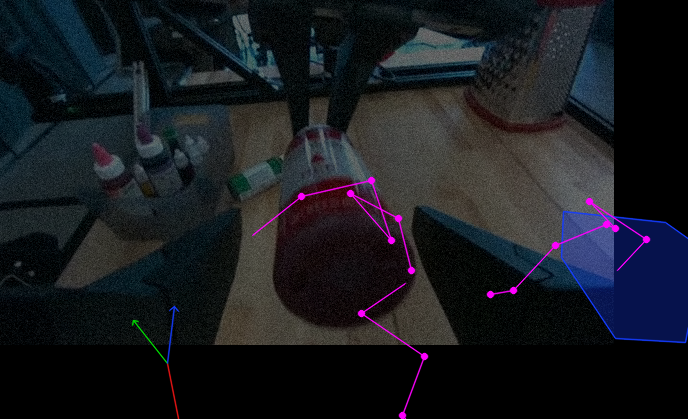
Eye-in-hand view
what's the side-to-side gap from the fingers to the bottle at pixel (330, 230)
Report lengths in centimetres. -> left by 0.5
